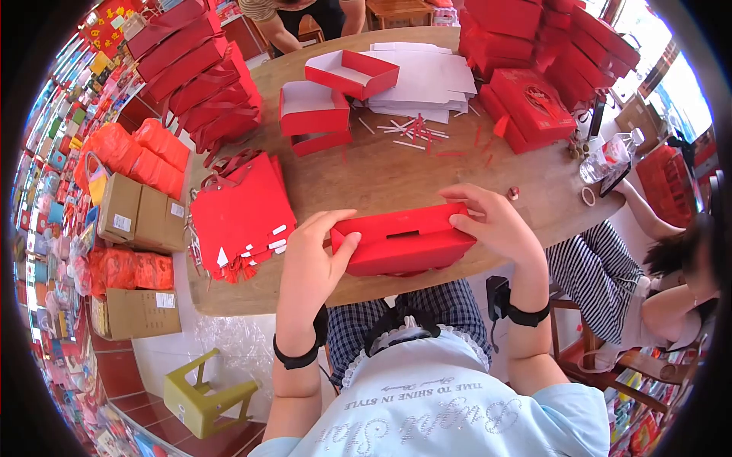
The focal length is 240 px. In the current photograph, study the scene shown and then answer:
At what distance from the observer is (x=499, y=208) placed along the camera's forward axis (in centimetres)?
22.8

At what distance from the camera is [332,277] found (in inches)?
9.31

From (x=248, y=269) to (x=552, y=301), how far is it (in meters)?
1.25

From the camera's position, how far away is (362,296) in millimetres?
399

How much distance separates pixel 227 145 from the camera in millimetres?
495

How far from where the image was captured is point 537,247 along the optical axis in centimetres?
22.2

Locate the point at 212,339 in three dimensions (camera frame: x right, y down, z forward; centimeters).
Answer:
(-94.7, 65.2, 107.6)

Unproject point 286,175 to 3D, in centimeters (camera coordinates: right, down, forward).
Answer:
(-17.6, -12.0, 46.8)

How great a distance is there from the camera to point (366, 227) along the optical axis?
284 mm

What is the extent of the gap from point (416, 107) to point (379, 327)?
1.739ft

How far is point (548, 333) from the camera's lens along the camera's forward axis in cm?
25.3

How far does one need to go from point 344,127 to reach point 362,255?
264 mm

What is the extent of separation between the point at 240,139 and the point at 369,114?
324 mm

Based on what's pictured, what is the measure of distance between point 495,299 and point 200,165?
754 millimetres

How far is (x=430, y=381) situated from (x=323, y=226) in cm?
20.9

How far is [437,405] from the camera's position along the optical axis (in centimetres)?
17.7

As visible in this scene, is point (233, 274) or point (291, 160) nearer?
point (233, 274)

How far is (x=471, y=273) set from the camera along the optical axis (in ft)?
1.26

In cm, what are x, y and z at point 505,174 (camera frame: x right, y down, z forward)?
(29.0, -12.2, 43.0)
